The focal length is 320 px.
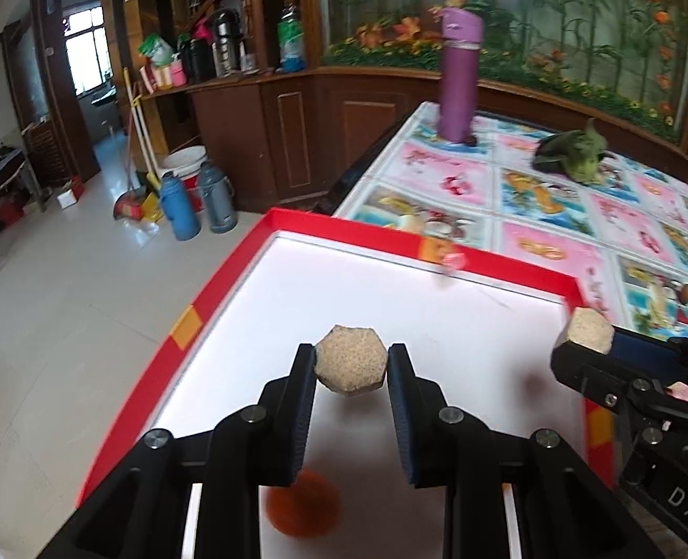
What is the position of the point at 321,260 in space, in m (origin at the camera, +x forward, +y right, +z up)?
(0.254, -0.018, 0.015)

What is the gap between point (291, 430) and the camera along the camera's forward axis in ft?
0.25

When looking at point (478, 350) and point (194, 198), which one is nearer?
point (478, 350)

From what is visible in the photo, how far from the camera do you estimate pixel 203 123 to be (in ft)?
4.48

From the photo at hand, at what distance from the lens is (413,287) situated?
0.774ft

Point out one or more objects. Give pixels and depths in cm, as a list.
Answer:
- orange fruit (303, 505): 11.0 cm
- red-rimmed box (301, 220): 25.9 cm

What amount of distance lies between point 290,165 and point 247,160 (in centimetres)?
21.4

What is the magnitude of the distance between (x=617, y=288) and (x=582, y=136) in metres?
0.24

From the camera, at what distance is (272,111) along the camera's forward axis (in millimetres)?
1258

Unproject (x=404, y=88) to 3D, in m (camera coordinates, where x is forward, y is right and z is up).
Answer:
(1.121, 0.240, 0.769)

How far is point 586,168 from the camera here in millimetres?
352

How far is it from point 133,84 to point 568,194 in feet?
6.71

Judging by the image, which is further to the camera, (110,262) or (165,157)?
(165,157)

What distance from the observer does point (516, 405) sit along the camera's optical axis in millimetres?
165

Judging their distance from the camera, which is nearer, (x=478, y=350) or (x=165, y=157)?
(x=478, y=350)

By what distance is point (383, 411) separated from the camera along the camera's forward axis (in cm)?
16.8

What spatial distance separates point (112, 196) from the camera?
2051 millimetres

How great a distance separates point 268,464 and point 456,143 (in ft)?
1.70
